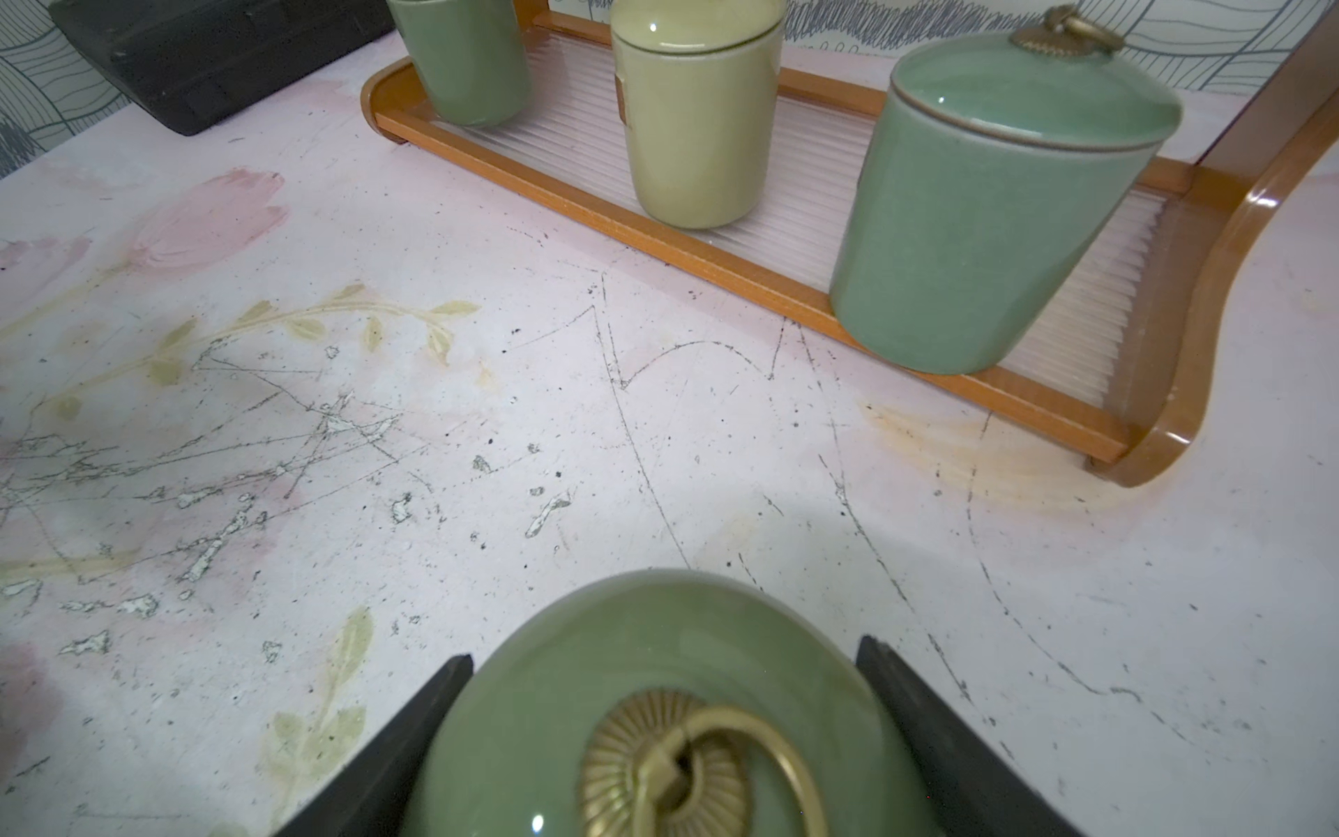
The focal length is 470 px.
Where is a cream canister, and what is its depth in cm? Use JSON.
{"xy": [696, 123], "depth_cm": 21.5}
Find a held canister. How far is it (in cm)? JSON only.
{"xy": [652, 674], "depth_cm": 6.7}
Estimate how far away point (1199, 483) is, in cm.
18.4
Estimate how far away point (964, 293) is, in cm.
15.9
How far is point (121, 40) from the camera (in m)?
0.355
